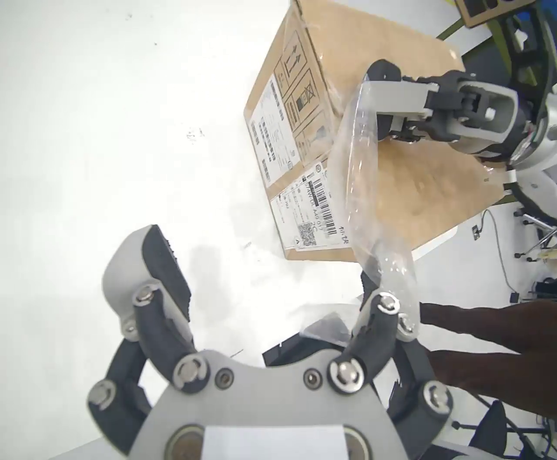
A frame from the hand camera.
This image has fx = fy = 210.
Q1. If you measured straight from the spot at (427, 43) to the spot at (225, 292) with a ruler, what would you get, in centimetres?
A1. Roughly 42.0 centimetres in a straight line.

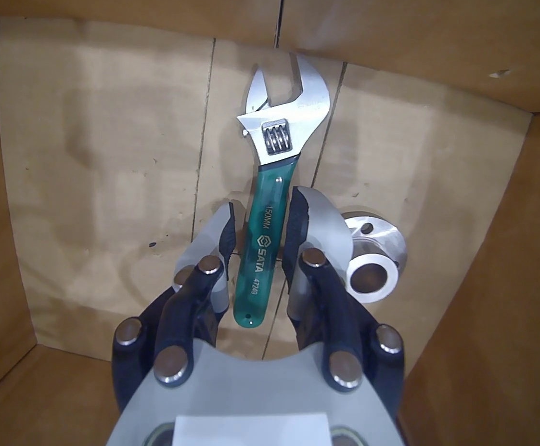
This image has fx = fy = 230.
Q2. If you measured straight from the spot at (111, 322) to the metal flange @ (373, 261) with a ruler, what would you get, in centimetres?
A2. Roughly 17.4 centimetres in a straight line.

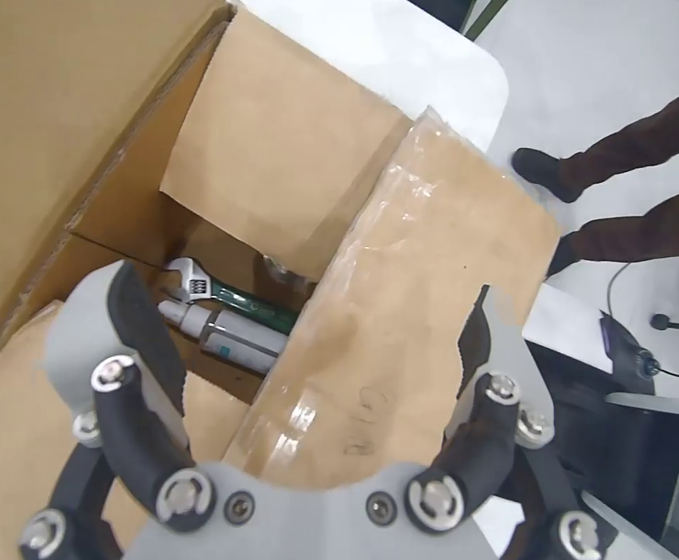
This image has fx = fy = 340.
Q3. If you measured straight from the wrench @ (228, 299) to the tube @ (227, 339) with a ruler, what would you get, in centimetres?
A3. Roughly 4.4 centimetres in a straight line.

